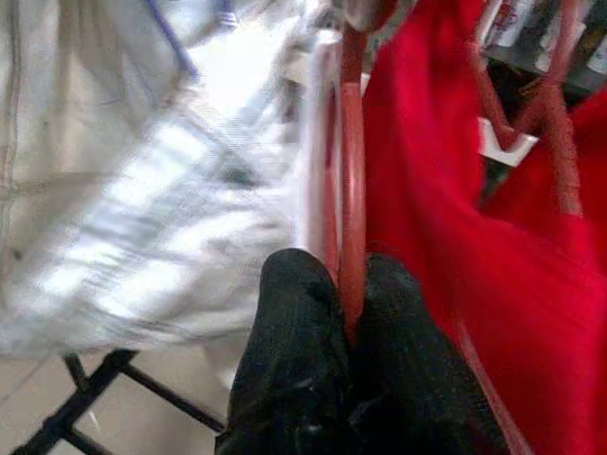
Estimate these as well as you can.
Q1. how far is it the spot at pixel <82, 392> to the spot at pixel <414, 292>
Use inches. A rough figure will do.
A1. 31 in.

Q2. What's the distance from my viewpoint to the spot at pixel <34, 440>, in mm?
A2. 680 mm.

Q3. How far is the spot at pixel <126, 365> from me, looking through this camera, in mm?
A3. 748 mm.

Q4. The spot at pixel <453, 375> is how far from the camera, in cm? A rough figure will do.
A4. 6 cm.

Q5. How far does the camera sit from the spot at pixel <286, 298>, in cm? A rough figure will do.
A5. 7 cm.

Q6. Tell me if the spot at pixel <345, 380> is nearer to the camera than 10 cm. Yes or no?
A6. Yes.

